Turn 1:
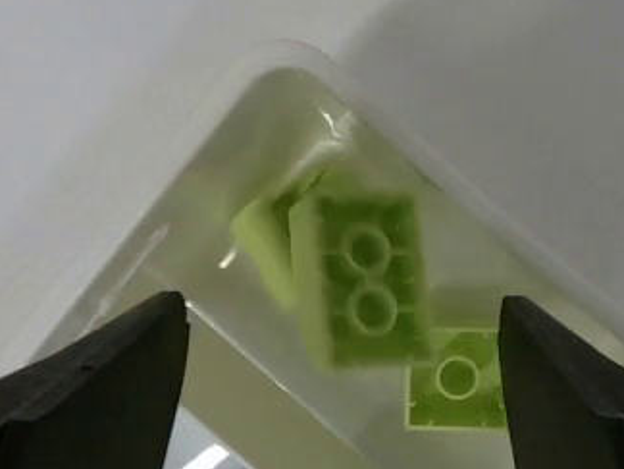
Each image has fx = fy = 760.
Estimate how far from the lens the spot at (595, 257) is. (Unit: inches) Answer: 9.5 in
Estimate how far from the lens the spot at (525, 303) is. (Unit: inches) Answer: 5.3 in
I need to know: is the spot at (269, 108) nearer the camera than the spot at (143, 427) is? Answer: no
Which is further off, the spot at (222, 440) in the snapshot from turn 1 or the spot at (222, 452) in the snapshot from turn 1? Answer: the spot at (222, 452) in the snapshot from turn 1
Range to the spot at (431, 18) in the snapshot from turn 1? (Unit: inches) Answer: 9.7 in
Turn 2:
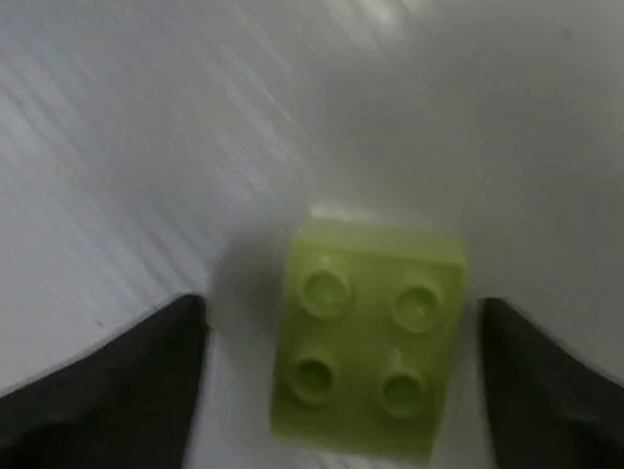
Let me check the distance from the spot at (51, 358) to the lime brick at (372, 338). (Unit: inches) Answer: 2.9 in
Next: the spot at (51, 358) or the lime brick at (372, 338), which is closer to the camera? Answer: the lime brick at (372, 338)
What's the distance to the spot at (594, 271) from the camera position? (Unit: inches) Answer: 5.6 in
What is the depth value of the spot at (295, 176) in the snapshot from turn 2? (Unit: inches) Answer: 5.9 in
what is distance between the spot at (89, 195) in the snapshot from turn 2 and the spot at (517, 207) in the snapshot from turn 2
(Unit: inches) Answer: 3.4 in
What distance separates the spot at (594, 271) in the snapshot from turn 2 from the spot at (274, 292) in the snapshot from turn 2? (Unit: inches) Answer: 2.5 in
